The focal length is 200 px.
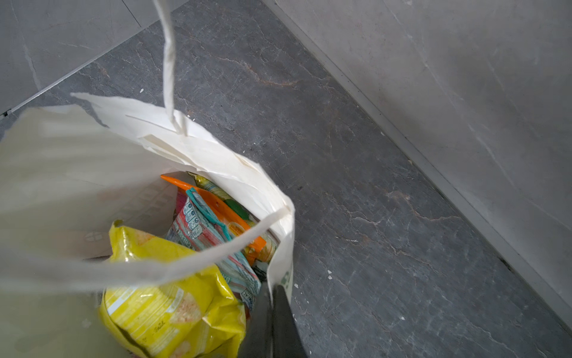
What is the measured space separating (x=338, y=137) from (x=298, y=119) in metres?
0.076

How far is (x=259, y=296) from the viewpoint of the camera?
0.081 metres

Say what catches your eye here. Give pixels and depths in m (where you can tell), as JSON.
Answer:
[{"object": "orange packet", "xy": [217, 201]}, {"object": "teal-red packet", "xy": [204, 229], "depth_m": 0.194}, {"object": "cord handle", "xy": [244, 237]}]

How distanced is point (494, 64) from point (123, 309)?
1.255 ft

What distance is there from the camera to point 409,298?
0.277m

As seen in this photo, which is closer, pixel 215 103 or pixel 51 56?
pixel 215 103

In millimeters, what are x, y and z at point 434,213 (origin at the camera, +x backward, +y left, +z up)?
(-300, -239, -48)

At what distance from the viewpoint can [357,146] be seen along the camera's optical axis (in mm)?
338

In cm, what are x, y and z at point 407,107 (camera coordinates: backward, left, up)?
(-31.3, -20.6, 10.5)

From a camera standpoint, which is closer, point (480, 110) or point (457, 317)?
point (480, 110)

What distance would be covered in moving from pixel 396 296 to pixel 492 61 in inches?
10.92

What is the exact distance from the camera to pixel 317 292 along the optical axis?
291mm

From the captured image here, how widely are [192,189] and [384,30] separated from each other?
1.042 feet

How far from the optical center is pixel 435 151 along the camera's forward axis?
1.024ft

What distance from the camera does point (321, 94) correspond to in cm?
37.0

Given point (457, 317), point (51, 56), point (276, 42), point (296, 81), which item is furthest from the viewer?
point (51, 56)

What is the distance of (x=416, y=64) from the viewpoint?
0.860 ft

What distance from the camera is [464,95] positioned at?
0.235 m
